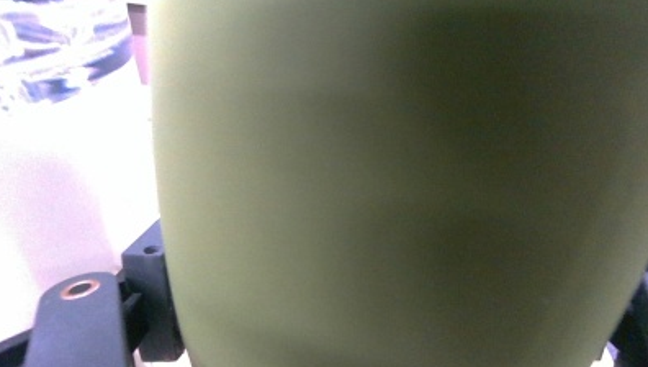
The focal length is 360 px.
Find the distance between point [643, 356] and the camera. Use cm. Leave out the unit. 7.2
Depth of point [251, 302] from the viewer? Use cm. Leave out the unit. 6.5
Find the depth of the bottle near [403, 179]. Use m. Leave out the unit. 0.049
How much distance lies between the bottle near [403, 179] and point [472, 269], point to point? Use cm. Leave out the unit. 1.8
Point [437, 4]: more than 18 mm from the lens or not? Yes
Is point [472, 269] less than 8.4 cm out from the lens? Yes
